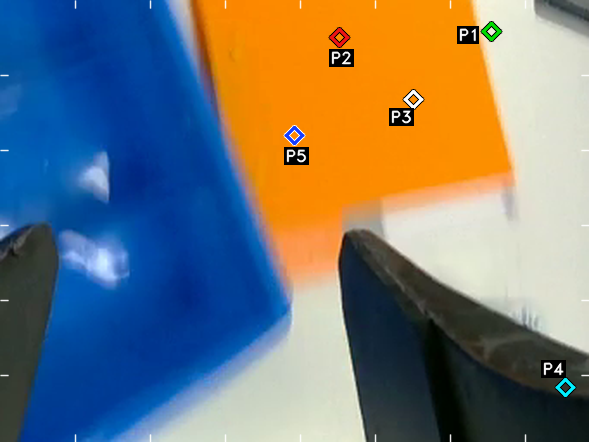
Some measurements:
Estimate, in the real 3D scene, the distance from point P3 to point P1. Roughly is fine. Straight line: 148 mm.
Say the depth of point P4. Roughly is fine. 65 mm or so.
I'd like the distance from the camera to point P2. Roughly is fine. Depth: 509 mm.
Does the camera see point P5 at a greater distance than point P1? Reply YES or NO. NO
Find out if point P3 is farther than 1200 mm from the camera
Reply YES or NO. NO
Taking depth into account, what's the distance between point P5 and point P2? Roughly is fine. Just about 94 mm.
